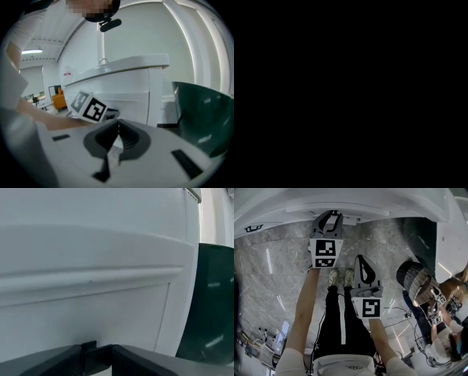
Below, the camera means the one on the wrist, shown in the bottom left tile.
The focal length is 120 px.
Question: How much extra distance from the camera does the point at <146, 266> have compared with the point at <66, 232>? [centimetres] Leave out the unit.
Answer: 4.3

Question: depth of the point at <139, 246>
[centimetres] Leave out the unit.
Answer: 11.2

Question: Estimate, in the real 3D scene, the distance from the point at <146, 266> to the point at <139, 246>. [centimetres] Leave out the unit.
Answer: 2.0

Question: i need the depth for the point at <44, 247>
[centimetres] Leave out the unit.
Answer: 6.7

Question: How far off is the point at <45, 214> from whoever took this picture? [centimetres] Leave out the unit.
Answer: 6.6

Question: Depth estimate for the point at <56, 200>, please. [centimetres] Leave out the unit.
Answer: 6.9

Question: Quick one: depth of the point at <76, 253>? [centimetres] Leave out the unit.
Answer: 8.1

